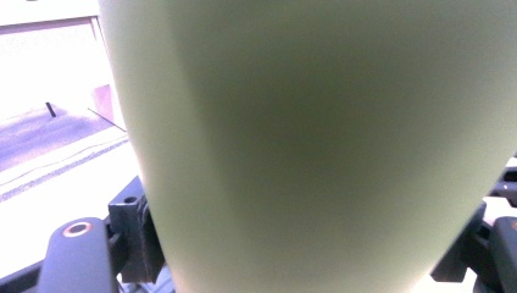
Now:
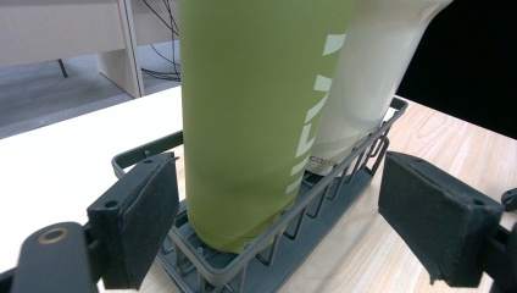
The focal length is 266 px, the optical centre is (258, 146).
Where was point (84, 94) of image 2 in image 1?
[74, 132]
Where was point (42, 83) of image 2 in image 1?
[31, 126]
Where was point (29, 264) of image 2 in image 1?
on the gripper
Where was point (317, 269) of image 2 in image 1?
out of view
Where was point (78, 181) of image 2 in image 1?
hidden
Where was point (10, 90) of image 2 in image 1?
out of view
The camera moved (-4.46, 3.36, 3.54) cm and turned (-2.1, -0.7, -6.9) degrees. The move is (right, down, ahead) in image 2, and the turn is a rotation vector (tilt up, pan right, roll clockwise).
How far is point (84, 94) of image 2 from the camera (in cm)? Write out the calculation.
Match in image 1: (74, 132)
Lens distortion: small
With the camera's turn undone = (74, 132) rotated by (2.1, 0.7, 6.9) degrees = (82, 101)
Parallax in y = 101 - 94 = 7 px, too small to triangulate
Depth ≈ 172.8 cm
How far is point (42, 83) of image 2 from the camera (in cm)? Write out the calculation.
Match in image 1: (31, 126)
Lens distortion: small
With the camera's turn undone = (31, 126) rotated by (2.1, 0.7, 6.9) degrees = (40, 90)
Parallax in y = 90 - 83 = 7 px, too small to triangulate
Depth ≈ 178.2 cm
